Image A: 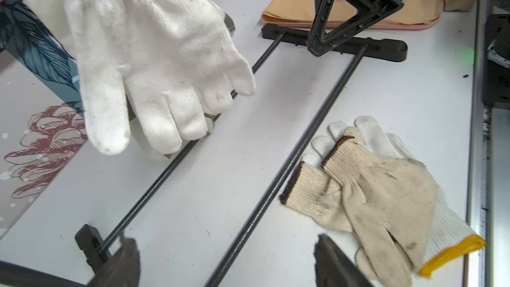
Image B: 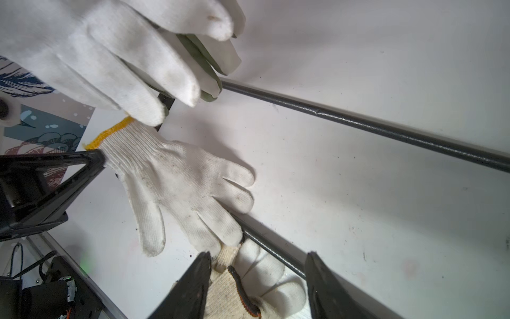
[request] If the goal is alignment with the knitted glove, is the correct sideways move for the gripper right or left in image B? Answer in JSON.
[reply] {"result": "left"}
